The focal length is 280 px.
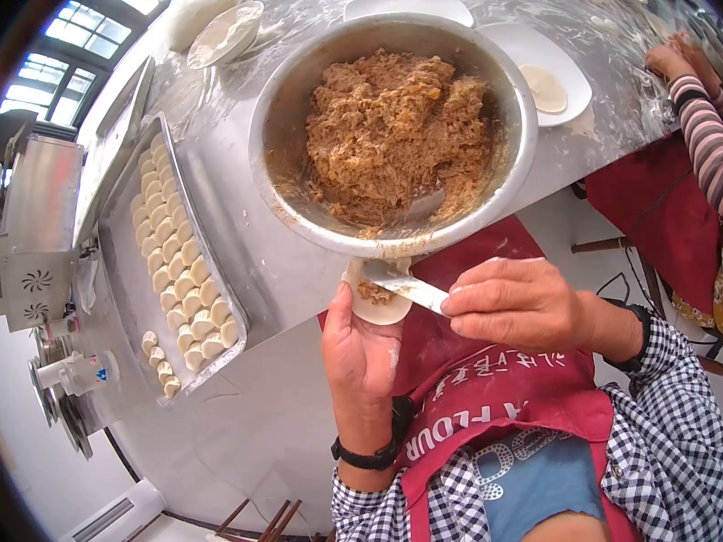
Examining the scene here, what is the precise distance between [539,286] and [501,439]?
154 mm

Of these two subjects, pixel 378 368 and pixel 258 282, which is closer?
pixel 378 368

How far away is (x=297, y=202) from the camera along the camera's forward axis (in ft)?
0.87

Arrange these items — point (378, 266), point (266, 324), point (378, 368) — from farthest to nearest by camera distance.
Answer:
point (266, 324), point (378, 266), point (378, 368)

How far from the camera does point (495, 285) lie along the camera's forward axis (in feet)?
0.55

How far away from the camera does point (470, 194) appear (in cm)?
25.5

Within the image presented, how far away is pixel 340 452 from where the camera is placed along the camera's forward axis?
23.8 centimetres

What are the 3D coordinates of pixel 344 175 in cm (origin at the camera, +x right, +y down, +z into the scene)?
(-1.8, -9.3, 26.0)

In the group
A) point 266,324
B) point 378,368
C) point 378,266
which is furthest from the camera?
point 266,324

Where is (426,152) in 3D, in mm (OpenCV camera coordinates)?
(67, -127, 271)

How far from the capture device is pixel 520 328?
15.2 centimetres

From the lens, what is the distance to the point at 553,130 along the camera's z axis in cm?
25.4

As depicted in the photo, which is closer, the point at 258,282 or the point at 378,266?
the point at 378,266

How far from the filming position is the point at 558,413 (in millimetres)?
149

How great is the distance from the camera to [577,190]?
0.67 m

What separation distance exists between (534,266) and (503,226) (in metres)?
0.25

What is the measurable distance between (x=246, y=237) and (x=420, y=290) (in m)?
0.26

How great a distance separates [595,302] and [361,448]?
0.26m

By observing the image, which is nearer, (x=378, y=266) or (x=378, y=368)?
(x=378, y=368)

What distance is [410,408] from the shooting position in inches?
11.26

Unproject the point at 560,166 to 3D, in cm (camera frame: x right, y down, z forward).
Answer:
(23.7, -13.2, 25.5)

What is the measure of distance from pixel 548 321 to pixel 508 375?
0.470ft

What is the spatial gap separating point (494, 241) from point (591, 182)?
42.9 centimetres
